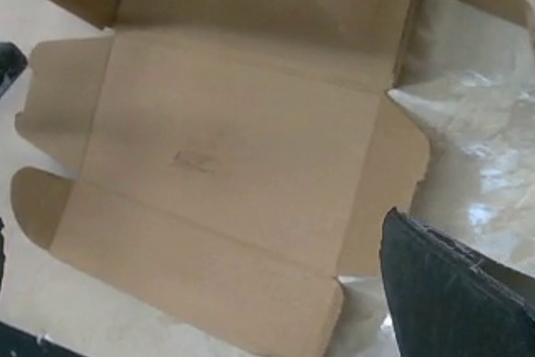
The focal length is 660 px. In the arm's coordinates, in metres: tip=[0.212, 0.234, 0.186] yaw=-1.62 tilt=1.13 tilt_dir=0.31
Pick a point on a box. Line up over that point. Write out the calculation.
Box: pixel (231, 138)
Spot straight below the gripper: (424, 230)
Error right in the picture ~ -0.097 m
Error up in the picture ~ 0.048 m
Picture right, in the arm's axes = (cos(yaw), sin(yaw)) = (cos(-1.62), sin(-1.62)) = (-0.049, -0.999)
Picture up, in the arm's axes = (-sin(yaw), cos(yaw)) = (0.999, -0.049)
Move = error right * picture right + error up * picture up = -0.097 * (-0.049, -0.999) + 0.048 * (0.999, -0.049) = (0.053, 0.095) m
Goal = tip + move = (0.212, 0.234) + (0.053, 0.095) = (0.265, 0.329) m
Length of the move = sqrt(0.053**2 + 0.095**2) = 0.109 m
Lined up before moving (within 0.02 m)? 0.109 >= 0.02, so no
